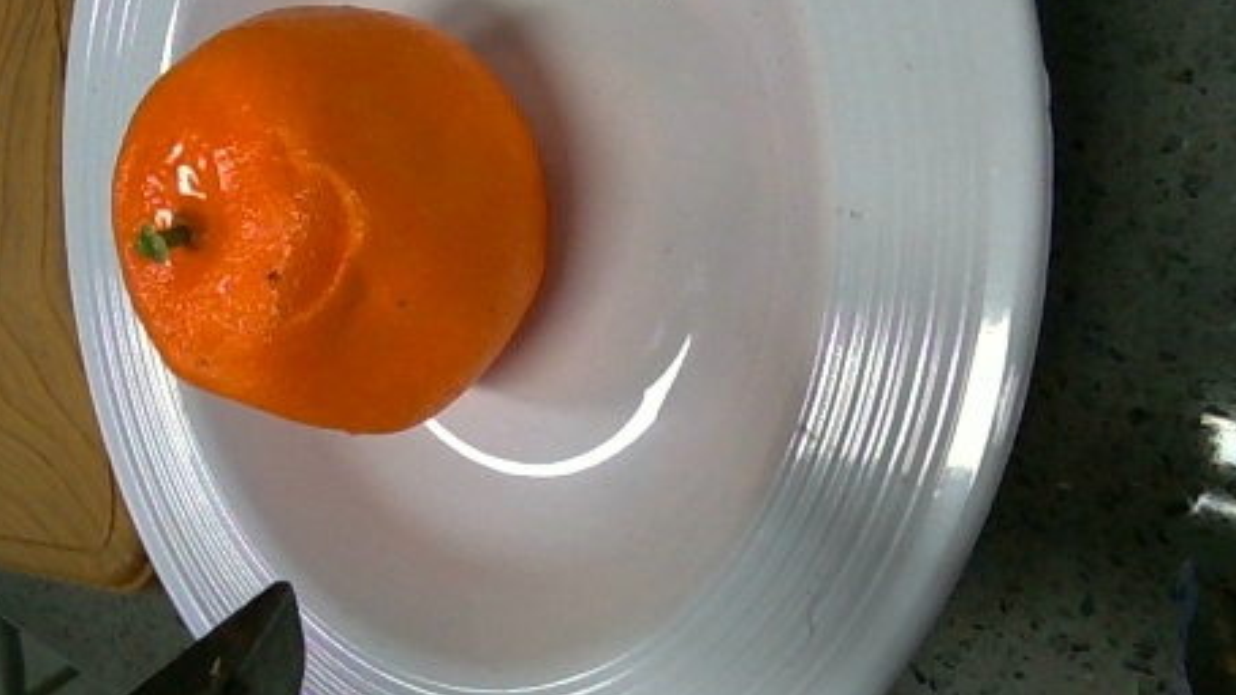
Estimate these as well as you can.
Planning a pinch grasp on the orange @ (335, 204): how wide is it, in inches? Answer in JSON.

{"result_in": 2.8}

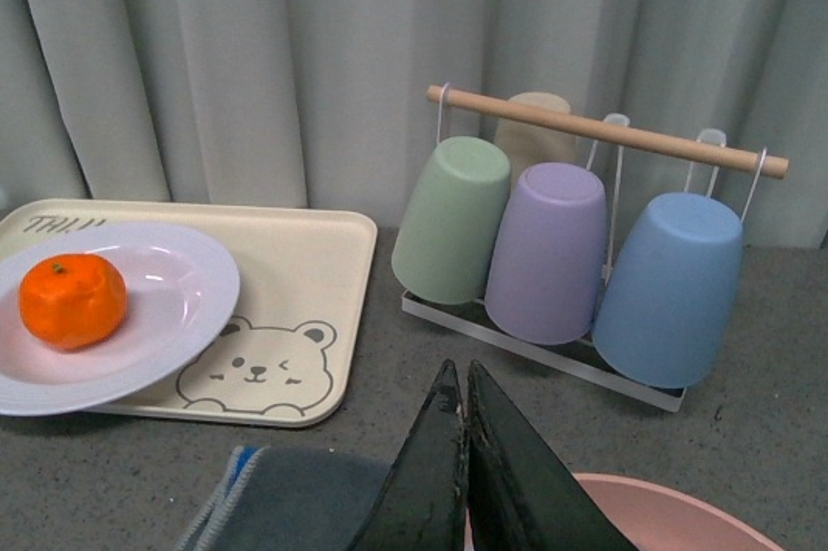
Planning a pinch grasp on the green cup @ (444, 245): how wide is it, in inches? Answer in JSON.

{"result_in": 2.6}

